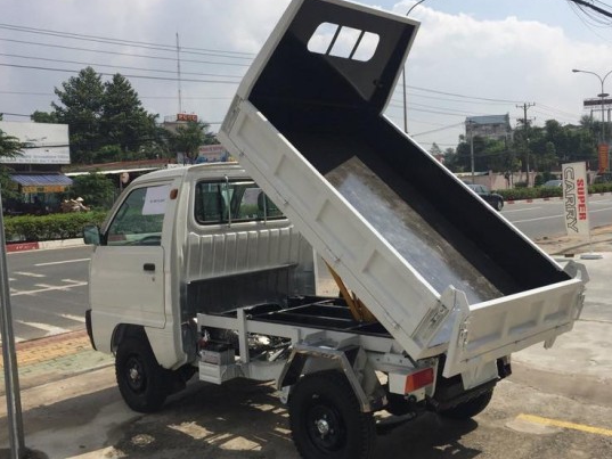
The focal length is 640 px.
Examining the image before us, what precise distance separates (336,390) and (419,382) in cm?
55

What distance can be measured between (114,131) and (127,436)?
252 feet

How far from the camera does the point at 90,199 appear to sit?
3512cm

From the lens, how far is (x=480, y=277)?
4826 millimetres

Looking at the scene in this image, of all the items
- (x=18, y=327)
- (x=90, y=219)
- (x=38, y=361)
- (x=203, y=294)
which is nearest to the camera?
(x=203, y=294)

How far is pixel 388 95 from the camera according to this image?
18.0 feet

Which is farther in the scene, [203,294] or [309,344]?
[203,294]

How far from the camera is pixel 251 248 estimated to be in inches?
229

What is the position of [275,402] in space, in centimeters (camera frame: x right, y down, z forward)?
(-28, 157, 584)

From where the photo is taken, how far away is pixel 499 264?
5022 millimetres

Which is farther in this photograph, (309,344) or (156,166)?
(156,166)

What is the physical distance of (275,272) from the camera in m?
6.04

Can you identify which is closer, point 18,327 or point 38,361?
point 38,361

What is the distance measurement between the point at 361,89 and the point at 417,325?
252cm

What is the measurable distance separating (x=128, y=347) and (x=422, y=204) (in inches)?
113

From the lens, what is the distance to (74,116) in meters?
77.7

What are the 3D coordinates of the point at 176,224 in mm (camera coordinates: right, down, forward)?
(-1055, -39, 5211)

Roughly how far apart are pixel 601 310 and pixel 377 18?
6.22 m

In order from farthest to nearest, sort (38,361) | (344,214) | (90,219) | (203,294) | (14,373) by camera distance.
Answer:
(90,219) → (38,361) → (203,294) → (14,373) → (344,214)

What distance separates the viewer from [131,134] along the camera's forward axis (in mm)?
78844

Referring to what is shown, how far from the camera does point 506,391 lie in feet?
19.3

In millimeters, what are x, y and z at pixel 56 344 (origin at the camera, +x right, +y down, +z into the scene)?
(-3343, 1539, 8674)

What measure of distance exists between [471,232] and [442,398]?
1514mm
